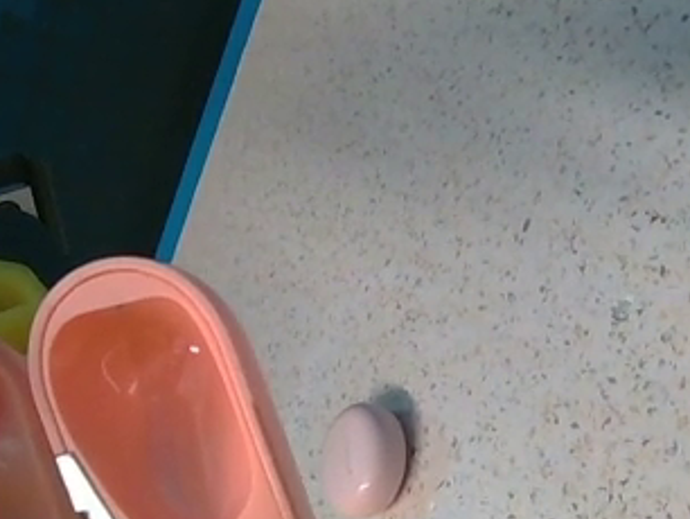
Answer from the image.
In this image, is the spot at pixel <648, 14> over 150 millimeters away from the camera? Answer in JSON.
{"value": true}
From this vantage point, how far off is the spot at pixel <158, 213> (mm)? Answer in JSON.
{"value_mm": 770}
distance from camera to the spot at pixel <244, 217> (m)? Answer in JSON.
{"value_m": 0.594}
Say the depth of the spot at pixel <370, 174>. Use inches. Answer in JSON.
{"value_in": 18.2}
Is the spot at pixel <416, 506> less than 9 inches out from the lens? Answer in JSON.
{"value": false}
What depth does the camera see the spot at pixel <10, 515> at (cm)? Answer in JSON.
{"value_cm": 9.4}
